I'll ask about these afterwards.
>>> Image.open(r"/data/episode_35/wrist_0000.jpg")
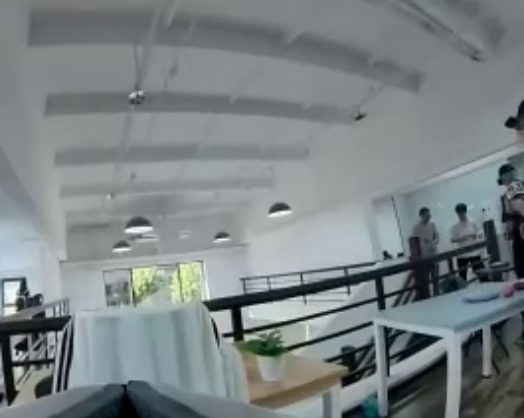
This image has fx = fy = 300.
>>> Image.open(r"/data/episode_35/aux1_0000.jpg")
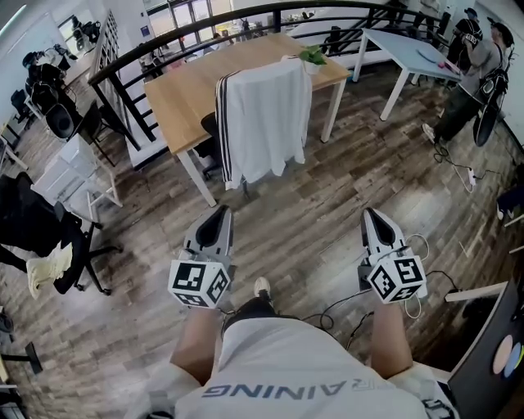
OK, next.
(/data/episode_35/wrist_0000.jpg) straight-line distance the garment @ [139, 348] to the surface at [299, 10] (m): 3.54
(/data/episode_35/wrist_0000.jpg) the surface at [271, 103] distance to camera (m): 5.01
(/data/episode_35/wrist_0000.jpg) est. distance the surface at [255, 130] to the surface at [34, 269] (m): 4.91
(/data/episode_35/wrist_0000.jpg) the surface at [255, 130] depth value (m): 5.69
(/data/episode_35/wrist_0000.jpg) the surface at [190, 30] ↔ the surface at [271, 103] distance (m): 2.34
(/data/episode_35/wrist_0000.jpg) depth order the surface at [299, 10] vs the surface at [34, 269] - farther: surface at [34, 269]
